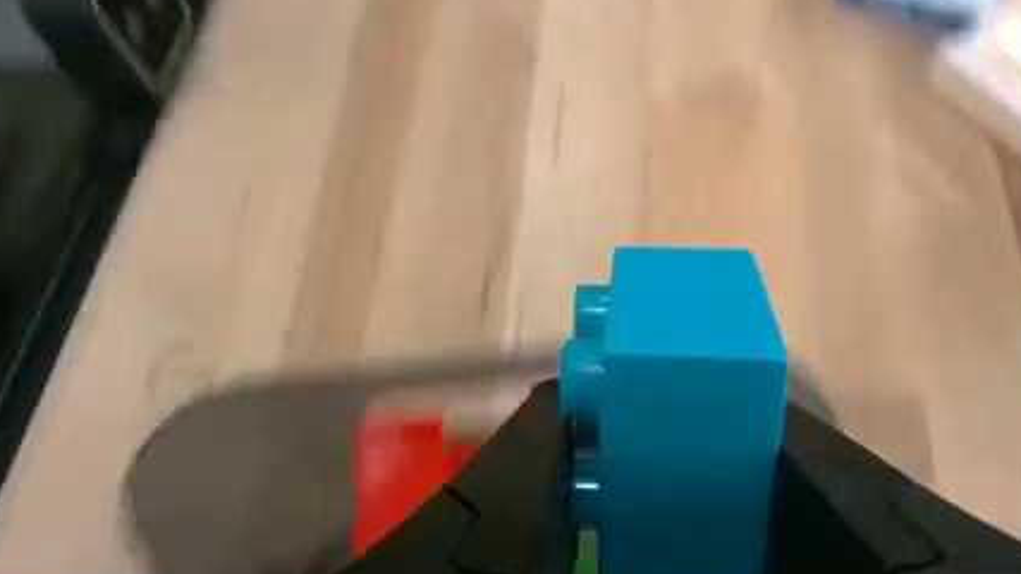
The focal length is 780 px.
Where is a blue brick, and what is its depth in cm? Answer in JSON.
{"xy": [673, 374], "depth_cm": 8.1}
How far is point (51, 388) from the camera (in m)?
0.24
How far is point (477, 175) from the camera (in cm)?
28.5
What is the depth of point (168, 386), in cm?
24.3
